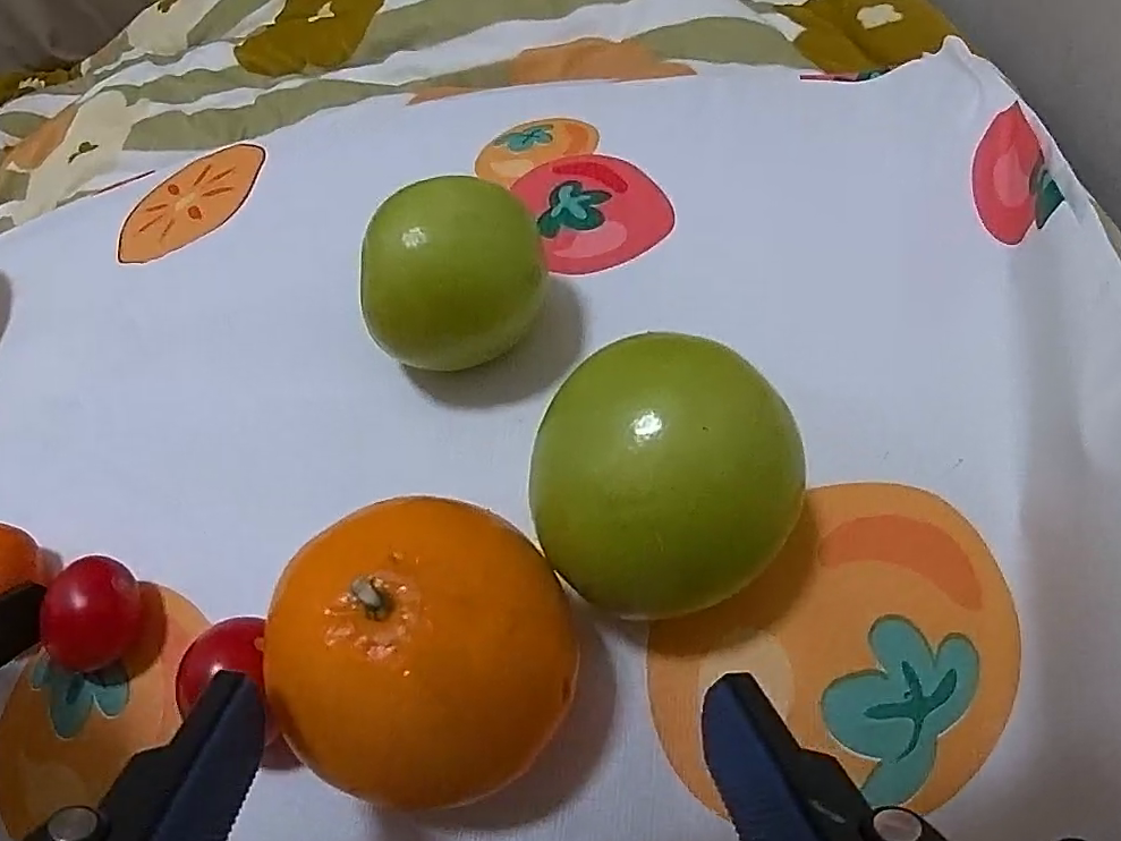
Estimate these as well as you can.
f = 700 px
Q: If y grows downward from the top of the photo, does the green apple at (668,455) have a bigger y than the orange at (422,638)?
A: No
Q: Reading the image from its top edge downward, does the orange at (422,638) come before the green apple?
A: No
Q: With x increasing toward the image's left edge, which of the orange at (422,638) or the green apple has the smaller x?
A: The green apple
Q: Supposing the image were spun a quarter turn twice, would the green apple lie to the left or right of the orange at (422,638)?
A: Left
